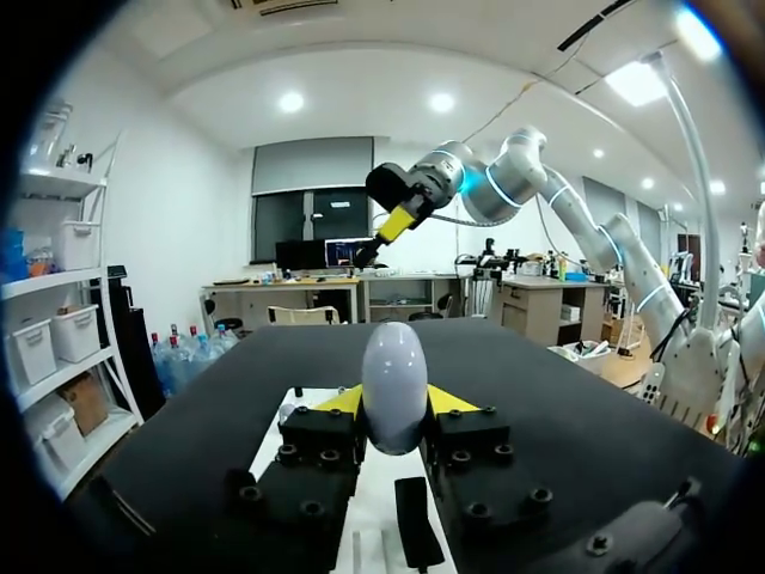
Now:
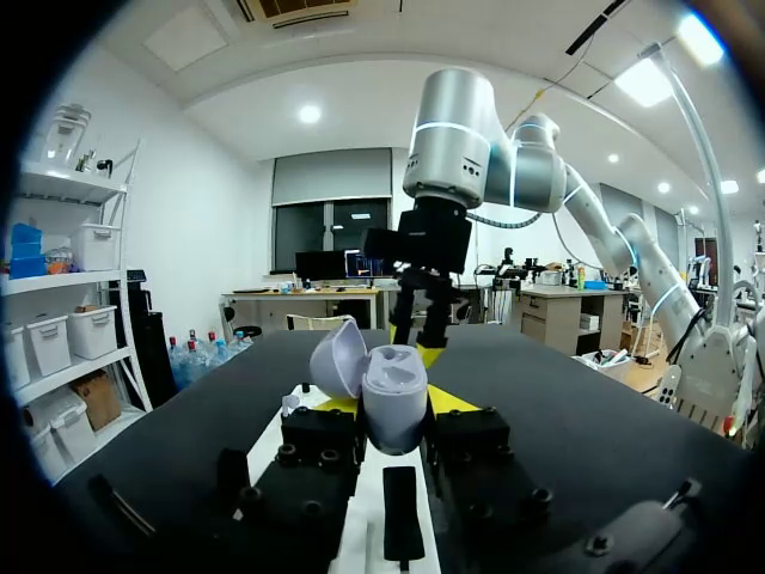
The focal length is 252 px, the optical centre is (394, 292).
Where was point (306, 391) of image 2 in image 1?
[301, 395]
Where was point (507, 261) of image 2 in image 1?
[488, 251]
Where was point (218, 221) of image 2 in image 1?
[198, 212]
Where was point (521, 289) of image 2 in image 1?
[503, 280]
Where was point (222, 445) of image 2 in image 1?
[225, 457]
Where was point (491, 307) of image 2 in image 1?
[472, 297]
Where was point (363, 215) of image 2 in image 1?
[343, 204]
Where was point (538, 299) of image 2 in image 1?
[519, 290]
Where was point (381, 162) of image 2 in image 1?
[363, 150]
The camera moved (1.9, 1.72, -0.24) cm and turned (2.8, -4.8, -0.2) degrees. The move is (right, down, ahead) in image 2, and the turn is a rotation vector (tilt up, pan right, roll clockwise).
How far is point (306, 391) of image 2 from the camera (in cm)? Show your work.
Same point in image 1: (301, 395)
Lens distortion: too large to triangulate
Estimated depth ≈ 30.6 cm
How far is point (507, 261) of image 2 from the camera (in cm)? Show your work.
Same point in image 1: (488, 251)
Lens distortion: too large to triangulate
Estimated depth ≈ 210.7 cm
